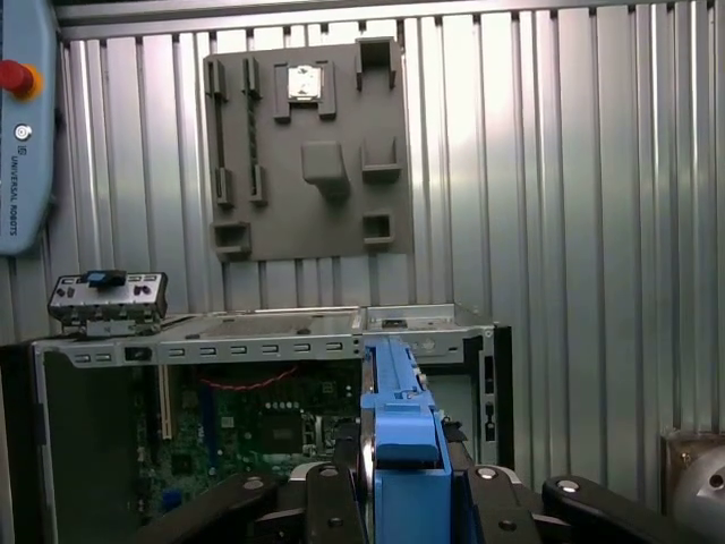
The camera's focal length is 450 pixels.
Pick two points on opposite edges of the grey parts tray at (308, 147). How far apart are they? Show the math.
Physical size ≈ 21.5 cm
Opposite edges: (302, 48), (312, 256)
Size in the image = √((312 − 302)² + (256 − 48)²) = 208 px
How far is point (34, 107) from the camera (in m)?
0.442
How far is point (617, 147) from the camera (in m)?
0.464
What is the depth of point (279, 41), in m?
0.468
